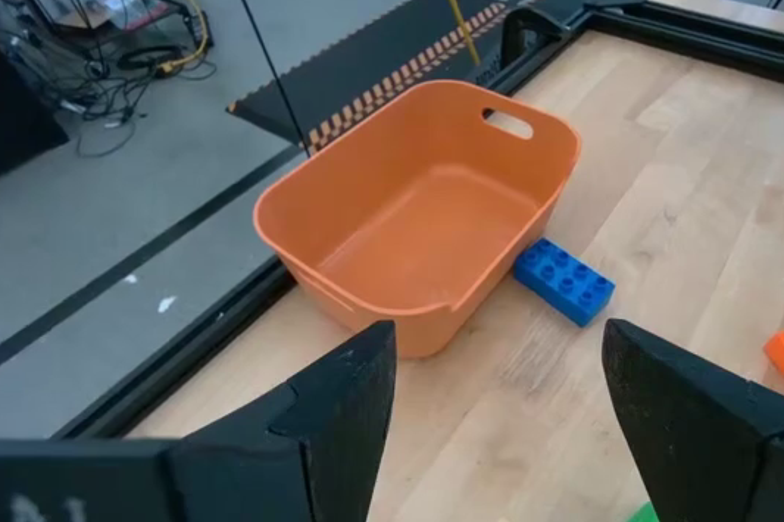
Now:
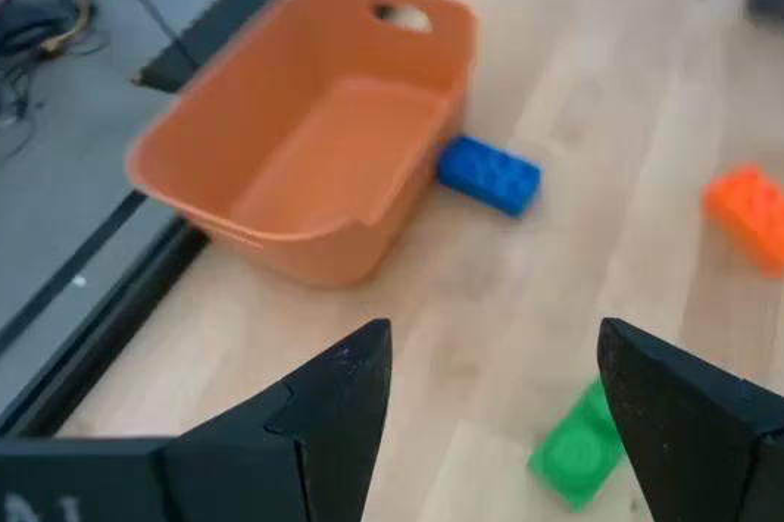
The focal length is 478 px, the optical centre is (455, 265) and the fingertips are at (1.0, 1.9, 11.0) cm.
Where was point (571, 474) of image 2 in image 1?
out of view
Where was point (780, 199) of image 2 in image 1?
out of view
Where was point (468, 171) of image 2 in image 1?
[544, 273]
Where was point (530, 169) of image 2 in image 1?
[604, 283]
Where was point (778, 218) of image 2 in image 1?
out of view
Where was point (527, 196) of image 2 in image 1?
[597, 308]
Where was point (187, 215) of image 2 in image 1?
[287, 262]
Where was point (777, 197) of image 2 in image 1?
out of view
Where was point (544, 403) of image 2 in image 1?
[587, 519]
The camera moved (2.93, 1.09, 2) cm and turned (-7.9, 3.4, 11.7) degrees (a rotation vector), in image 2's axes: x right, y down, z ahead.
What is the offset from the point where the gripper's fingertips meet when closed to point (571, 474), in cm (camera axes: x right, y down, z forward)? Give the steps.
Same point in image 1: out of view, so can't triangulate
Depth ≈ 20.8 cm
Right of the camera = (x − centre x) × depth / focal length = (571 − 455) × 20.8 / 478 = 5.0 cm
Down from the camera = (y − centre y) × depth / focal length = (474 − 265) × 20.8 / 478 = 9.1 cm
From the fingertips = (right, down, depth) − fingertips = (5.0, 9.1, 20.8) − (1.0, 1.9, 11.0) = (4.0, 7.2, 9.8) cm
Between the fingers? no
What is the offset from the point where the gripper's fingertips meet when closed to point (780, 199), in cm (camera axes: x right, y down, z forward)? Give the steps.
Same point in image 1: out of view, so can't triangulate
Depth ≈ 27.6 cm
Right of the camera ≈ 19.0 cm
Down from the camera ≈ -3.9 cm
From the fingertips = (right, down, depth) − fingertips = (19.0, -3.9, 27.6) − (1.0, 1.9, 11.0) = (18.0, -5.8, 16.6) cm
Between the fingers? no
